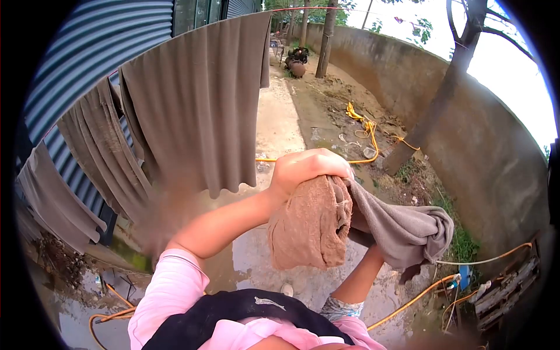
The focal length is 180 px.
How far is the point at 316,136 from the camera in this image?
105.46 inches

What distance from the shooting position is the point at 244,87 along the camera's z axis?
440mm

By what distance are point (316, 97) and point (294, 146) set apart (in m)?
1.818

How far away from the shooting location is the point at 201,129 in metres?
0.474

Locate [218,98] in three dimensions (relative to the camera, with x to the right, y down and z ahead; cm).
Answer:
(-19.2, -23.4, 42.8)

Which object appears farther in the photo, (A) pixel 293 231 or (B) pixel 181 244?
(B) pixel 181 244

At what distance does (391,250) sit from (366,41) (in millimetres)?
5565

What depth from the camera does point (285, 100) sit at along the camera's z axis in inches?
120.60

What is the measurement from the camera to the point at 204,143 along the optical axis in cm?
51.8

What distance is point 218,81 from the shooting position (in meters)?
0.391

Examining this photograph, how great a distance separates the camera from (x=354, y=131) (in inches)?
109.59

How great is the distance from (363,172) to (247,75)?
88.71 inches

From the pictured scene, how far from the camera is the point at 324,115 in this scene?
9.863 feet

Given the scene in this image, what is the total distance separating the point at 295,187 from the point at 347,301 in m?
0.357

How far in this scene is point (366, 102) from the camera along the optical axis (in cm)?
382.0

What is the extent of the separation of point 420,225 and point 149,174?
2.492 feet

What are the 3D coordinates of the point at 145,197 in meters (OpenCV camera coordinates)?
(-0.539, 0.055, 0.513)

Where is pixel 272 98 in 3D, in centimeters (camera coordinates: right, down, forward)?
(-29.4, -154.9, 305.2)

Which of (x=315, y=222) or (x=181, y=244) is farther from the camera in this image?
(x=181, y=244)

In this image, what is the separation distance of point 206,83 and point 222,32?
0.142m
